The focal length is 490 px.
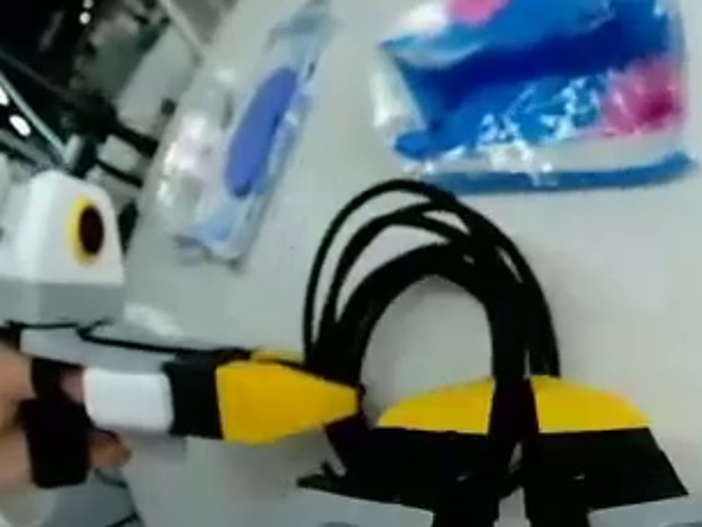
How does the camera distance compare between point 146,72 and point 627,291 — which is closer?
point 627,291

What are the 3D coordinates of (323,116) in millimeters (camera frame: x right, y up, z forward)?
(-20, 94, 310)

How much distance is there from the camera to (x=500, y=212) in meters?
0.169

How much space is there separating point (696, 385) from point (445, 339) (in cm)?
8.9

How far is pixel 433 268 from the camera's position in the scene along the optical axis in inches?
6.84

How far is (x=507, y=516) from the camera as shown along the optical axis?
13.2 centimetres

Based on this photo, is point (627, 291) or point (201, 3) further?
point (201, 3)

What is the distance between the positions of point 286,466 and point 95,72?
5.259m

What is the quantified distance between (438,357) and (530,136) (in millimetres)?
86

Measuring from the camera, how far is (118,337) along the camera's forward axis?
201mm

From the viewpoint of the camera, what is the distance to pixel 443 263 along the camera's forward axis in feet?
0.557

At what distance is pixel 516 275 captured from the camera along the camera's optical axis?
15.0 centimetres

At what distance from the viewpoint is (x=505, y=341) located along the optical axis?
134 mm

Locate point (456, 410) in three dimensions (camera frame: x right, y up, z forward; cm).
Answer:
(2.2, -3.4, 10.7)

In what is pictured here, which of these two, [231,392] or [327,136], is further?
[327,136]

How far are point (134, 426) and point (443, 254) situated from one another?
0.425 ft

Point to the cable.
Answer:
[424,275]

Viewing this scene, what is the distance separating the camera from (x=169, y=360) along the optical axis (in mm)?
171
